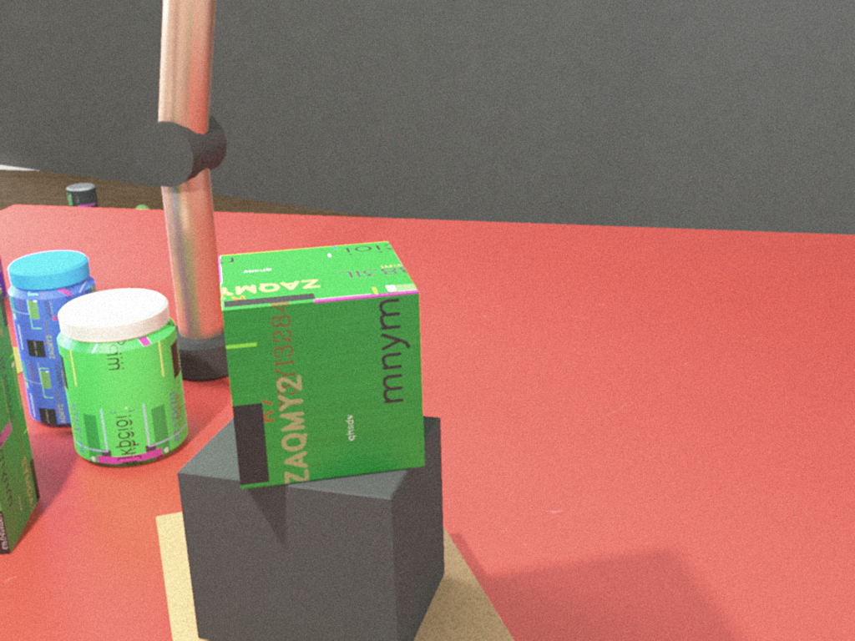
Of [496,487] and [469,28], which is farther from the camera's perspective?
[469,28]

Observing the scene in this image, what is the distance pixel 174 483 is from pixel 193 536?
285 millimetres

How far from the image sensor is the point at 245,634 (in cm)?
47.5

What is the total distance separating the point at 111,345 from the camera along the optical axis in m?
0.726

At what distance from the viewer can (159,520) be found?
1.905ft

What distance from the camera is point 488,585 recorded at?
24.22 inches

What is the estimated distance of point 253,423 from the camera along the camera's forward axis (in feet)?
1.397

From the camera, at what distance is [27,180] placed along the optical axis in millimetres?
5598

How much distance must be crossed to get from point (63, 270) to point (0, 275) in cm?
35.2

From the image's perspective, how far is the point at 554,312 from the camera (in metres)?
1.031

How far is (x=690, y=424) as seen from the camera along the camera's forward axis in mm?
800

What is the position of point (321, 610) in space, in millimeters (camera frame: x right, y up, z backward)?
(-46, -126, -457)

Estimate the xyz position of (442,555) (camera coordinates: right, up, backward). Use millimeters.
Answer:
(8, -116, -519)

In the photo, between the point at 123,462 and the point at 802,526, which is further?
the point at 123,462

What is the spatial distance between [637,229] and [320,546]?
923 millimetres

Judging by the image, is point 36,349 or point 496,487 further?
point 36,349

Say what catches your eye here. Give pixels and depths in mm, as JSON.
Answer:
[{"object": "jar", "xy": [122, 376], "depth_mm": 731}]

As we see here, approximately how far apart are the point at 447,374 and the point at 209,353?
0.201 m
